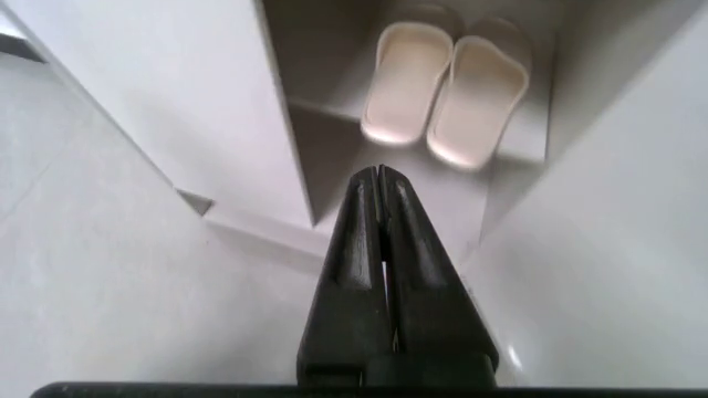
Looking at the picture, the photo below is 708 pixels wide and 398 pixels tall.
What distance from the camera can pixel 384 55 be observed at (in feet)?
1.46

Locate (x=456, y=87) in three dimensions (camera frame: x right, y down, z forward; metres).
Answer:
(0.120, -0.127, 0.414)

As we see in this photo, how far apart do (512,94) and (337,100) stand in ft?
0.65

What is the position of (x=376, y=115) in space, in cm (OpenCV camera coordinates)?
(2.9, -9.4, 41.0)

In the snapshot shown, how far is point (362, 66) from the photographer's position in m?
0.47

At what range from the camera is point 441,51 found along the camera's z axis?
0.43 meters

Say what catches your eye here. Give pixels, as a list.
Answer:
- slippers (449,82)

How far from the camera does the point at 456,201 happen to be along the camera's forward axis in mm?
644

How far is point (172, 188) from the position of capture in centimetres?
81.2

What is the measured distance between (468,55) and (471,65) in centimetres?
1.2

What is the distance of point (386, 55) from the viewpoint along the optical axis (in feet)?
1.45

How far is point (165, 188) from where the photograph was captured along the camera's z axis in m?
0.81

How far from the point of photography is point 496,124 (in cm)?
40.1
